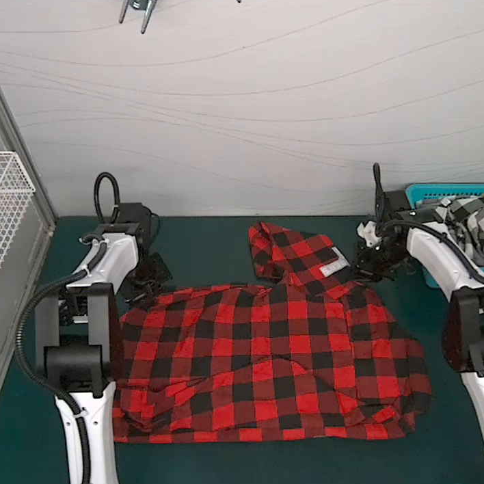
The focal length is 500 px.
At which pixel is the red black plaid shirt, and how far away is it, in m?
(300, 348), 1.003 m
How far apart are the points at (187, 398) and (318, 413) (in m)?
0.239
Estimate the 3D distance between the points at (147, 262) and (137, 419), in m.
0.280
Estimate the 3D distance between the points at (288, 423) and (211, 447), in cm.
13.9
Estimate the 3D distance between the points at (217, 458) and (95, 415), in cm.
30.7
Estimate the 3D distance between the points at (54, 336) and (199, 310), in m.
0.451
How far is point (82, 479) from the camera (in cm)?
63.4
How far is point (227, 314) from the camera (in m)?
1.061
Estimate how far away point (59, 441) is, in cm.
63.7
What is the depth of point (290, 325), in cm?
104.3
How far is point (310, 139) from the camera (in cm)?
111.9
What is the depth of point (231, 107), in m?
1.048
